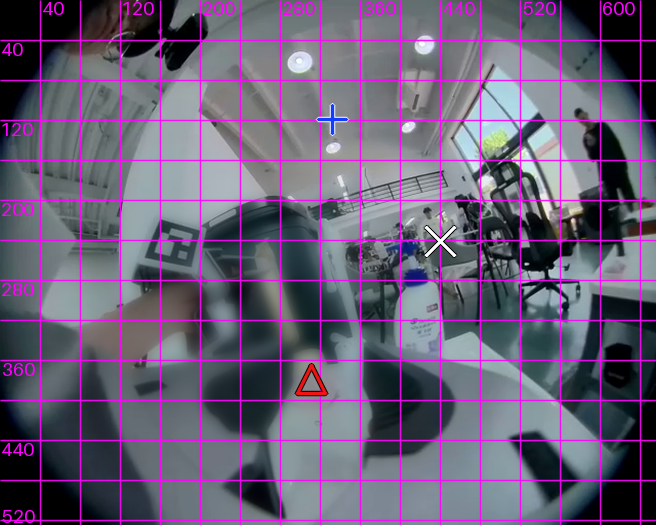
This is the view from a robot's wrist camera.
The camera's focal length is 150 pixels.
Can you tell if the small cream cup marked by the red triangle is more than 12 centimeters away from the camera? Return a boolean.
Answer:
True
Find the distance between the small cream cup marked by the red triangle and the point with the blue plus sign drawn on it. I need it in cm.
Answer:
The distance is about 596.4 centimeters.
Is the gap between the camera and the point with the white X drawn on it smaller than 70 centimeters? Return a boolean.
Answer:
False
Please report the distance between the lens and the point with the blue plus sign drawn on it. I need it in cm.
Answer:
383.5 centimeters from the camera.
